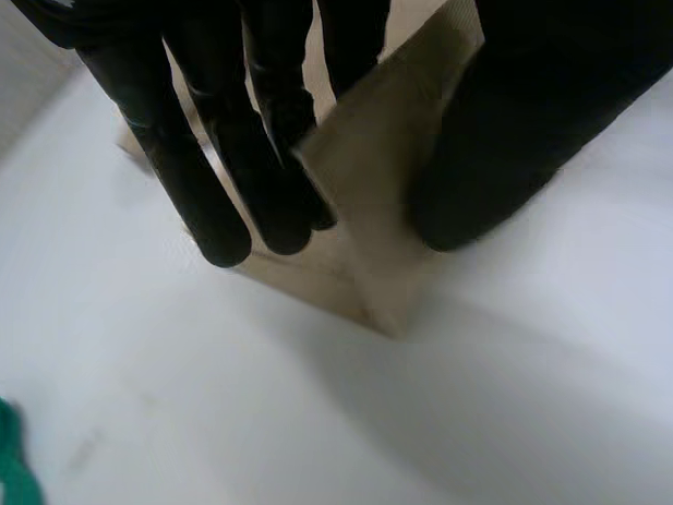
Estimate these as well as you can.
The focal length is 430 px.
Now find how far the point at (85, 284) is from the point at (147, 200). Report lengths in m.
0.086 meters

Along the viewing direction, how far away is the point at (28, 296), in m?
0.390 meters

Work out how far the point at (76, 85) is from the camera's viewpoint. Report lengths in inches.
26.8 inches

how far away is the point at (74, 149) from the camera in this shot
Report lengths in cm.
53.4 centimeters

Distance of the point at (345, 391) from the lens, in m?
0.222 meters

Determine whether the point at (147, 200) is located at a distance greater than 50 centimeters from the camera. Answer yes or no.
no

